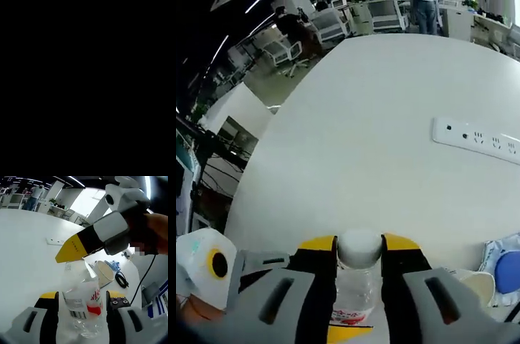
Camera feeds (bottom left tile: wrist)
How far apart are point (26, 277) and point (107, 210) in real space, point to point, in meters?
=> approx 3.125 metres
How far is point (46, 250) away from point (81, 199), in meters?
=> Best guess: 4.496 metres.
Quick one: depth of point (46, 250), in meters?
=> Maybe 0.233 metres.
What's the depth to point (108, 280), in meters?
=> About 0.179 metres.
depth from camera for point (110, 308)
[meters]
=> Point (110, 308) sits about 0.067 metres away.
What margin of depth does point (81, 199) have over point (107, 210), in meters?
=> Looks like 0.820 metres.
